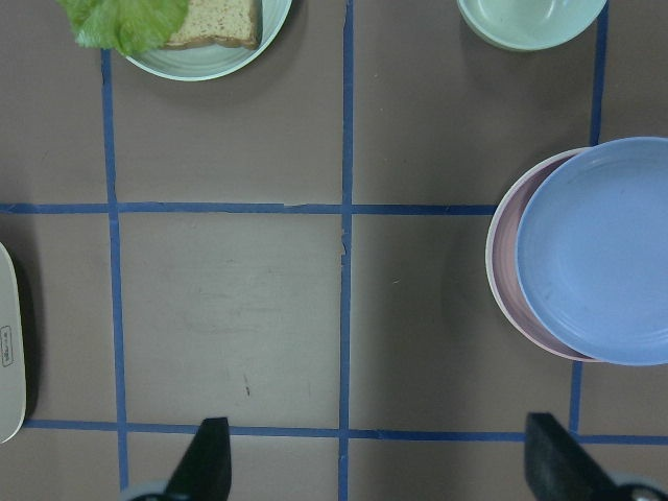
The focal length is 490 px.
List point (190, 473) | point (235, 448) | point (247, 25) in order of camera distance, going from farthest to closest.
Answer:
1. point (235, 448)
2. point (247, 25)
3. point (190, 473)

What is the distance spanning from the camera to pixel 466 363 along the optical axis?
0.51m

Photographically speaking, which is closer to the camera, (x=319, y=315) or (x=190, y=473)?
(x=190, y=473)

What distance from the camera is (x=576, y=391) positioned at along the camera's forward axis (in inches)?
20.14

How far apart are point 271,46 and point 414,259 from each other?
25.3cm

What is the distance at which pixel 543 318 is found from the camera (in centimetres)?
46.5

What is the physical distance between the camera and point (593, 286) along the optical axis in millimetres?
478

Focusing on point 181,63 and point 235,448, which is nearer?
point 181,63

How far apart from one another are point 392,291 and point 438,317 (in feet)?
0.18

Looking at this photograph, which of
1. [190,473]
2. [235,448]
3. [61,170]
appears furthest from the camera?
[235,448]

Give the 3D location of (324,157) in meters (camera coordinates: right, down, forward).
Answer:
(-0.018, -0.092, 0.487)

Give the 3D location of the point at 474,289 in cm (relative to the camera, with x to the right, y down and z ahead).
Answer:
(13.5, 4.2, 50.2)

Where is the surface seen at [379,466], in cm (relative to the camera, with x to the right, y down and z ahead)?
(4.0, 23.7, 53.4)

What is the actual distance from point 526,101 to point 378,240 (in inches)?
7.74

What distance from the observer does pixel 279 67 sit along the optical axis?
0.48 m

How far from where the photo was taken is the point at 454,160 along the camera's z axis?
48.3cm

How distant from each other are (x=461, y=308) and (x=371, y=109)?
22.2 cm

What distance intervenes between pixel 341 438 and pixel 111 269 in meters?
0.30

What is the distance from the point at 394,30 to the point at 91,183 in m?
0.34

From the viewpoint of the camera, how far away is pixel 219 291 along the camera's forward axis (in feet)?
1.68

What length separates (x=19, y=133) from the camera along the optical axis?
0.50 meters

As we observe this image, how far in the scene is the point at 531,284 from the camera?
46.8 cm
